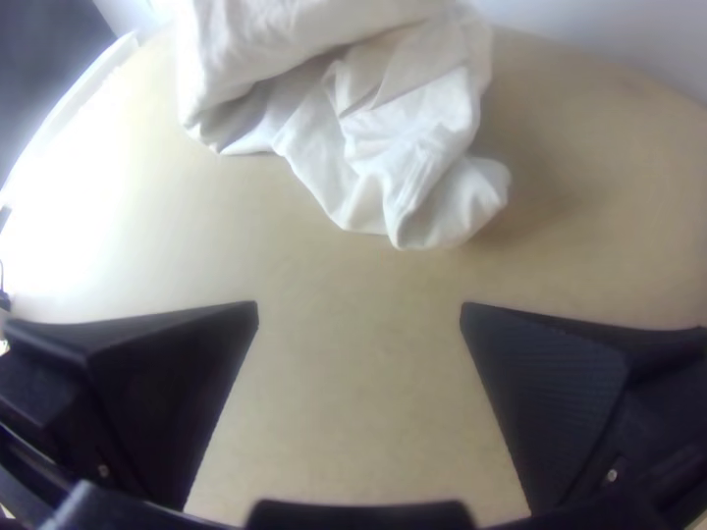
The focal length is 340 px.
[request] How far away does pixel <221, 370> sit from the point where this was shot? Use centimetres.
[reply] Roughly 8.6 centimetres from the viewpoint.
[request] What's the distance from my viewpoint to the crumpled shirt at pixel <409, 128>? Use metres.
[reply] I'd estimate 0.164 metres.
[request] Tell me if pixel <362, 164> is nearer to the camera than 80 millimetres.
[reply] Nope
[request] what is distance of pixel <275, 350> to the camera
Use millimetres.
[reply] Depth: 215 millimetres.
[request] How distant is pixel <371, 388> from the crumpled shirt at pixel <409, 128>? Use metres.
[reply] About 0.150 metres apart.
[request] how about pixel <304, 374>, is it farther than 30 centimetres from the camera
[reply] Nope
